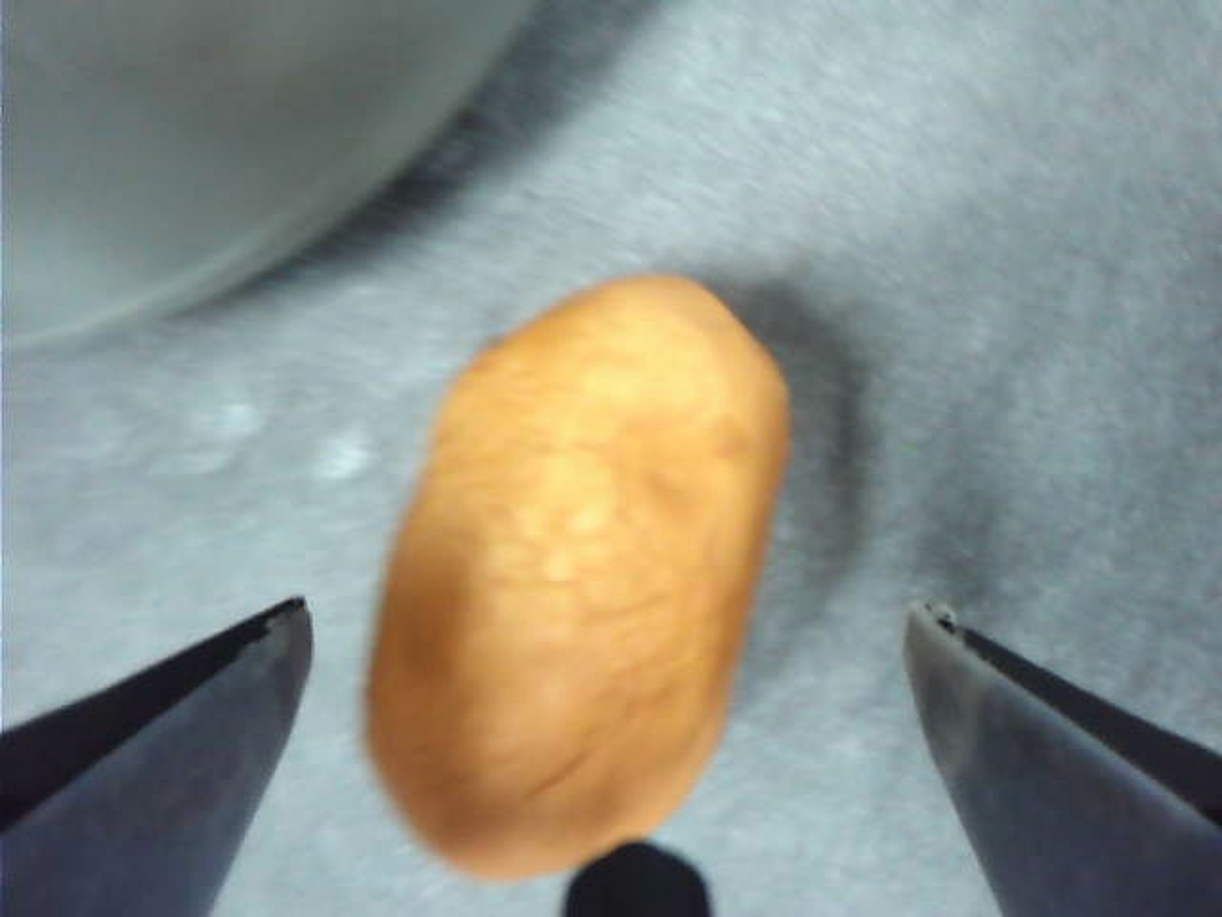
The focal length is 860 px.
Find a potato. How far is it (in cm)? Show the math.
Location: (583, 562)
Edge pixels: (499, 878), (644, 275)
Span in the image = √((644 − 499)² + (878 − 275)²) = 620 px
True span ≈ 8.7 cm
Depth = focal length × true span ÷ span in the image = 860 × 8.7 ÷ 620 = 12.1 cm
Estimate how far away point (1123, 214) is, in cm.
15.3
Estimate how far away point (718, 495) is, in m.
0.115
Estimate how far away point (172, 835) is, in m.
0.094
